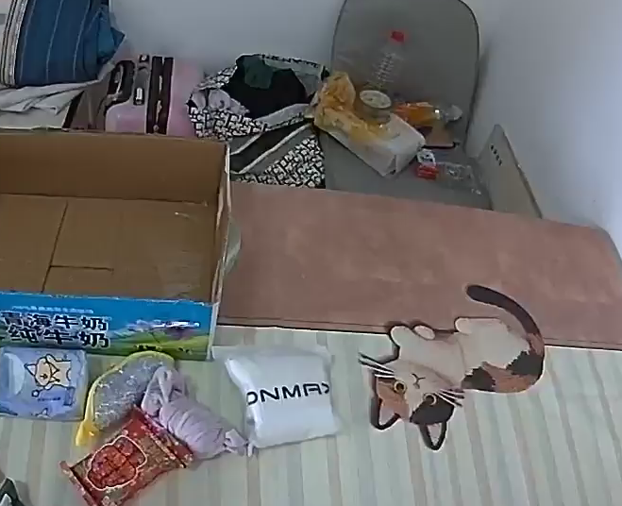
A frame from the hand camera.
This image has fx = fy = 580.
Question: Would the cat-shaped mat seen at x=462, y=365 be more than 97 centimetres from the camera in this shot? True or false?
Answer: False

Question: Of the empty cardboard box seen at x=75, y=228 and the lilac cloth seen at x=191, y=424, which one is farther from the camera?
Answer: The empty cardboard box

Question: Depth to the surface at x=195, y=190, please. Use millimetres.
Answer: 769 millimetres

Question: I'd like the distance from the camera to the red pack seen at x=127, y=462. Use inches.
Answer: 21.3 inches

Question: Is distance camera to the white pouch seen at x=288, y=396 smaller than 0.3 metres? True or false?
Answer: False

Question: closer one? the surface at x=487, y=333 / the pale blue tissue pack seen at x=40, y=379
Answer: The pale blue tissue pack seen at x=40, y=379

